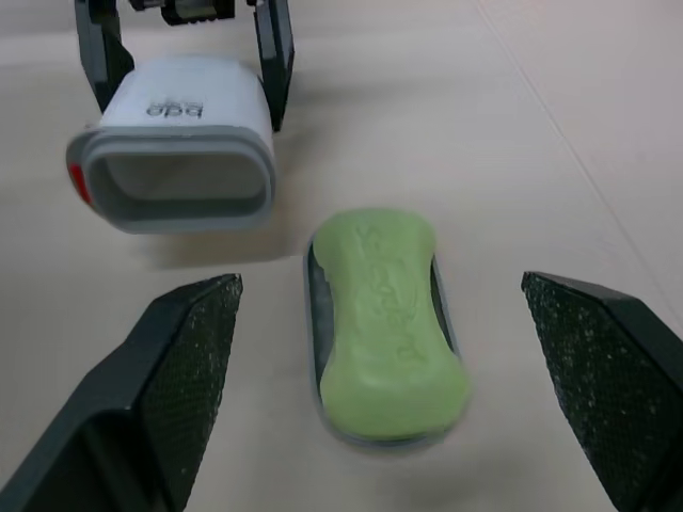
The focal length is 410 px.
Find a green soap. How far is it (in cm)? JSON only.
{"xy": [395, 381], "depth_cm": 12.3}
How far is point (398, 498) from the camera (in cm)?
12.4
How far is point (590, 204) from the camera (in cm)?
21.4
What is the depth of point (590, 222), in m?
0.206
